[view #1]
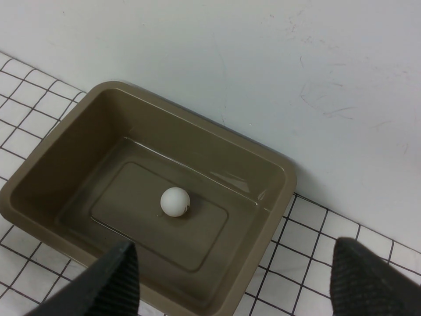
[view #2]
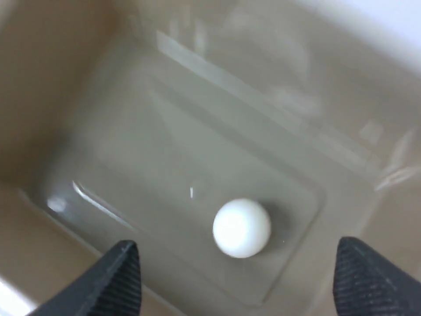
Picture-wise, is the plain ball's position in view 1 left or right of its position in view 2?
Left
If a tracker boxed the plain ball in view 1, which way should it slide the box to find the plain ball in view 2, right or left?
Right
